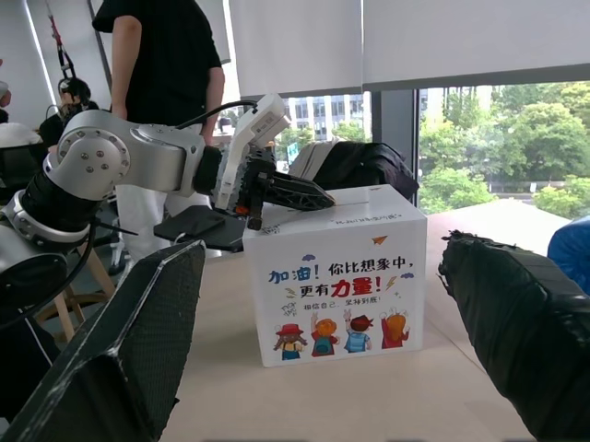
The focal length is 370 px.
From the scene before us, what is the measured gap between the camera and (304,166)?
36.45 inches

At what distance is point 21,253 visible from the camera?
0.31m

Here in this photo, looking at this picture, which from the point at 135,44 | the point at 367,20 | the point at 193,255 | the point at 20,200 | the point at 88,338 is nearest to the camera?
the point at 88,338

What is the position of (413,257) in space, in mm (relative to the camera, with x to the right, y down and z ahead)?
(113, 33, 332)

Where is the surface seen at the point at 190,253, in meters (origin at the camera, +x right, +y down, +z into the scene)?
(-0.025, 0.008, 0.091)

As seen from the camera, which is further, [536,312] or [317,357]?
[317,357]

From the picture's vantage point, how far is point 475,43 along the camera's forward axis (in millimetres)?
648

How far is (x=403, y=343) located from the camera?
36.4 cm

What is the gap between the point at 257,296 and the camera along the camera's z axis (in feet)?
1.12

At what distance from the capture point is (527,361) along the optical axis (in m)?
0.07

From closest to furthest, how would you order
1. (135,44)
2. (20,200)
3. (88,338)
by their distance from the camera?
1. (88,338)
2. (20,200)
3. (135,44)

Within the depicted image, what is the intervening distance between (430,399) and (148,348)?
0.33 meters

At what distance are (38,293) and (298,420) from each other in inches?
10.16

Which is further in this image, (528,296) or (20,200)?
(20,200)

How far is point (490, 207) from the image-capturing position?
0.69 m

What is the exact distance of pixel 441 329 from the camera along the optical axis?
15.79 inches

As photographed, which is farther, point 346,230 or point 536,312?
point 346,230

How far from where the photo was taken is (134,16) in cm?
107.7

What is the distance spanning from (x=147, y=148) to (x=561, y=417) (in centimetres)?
32.4

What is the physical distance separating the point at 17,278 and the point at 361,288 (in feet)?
0.99

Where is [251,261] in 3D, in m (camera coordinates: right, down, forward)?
(-0.035, 0.037, 0.331)

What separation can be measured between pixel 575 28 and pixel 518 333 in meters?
0.65
